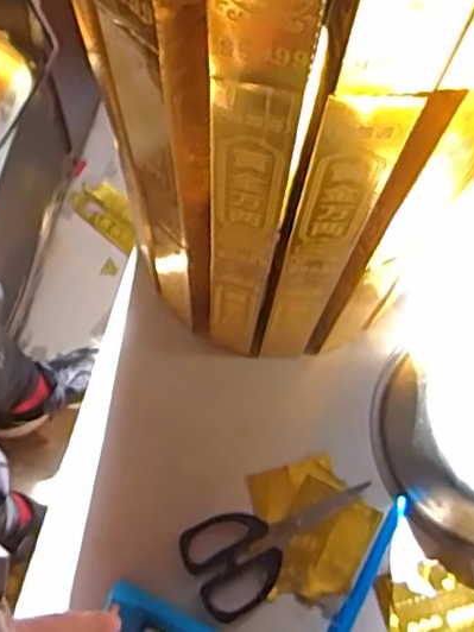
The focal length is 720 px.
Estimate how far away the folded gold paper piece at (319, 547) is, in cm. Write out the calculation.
Opposite edges: (313, 455), (313, 603)
True size across the view ≈ 14.2 cm
Apparent size = 603 − 455 = 148 px
Depth = focal length × true size ÷ apparent size = 720 × 14.2 ÷ 148 = 69.1 cm
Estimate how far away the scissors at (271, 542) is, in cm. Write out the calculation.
Opposite edges: (190, 574), (371, 484)
True size across the view ≈ 18.9 cm
Apparent size = √((371 − 190)² + (574 − 484)²) = 202 px
Depth = focal length × true size ÷ apparent size = 720 × 18.9 ÷ 202 = 67.4 cm
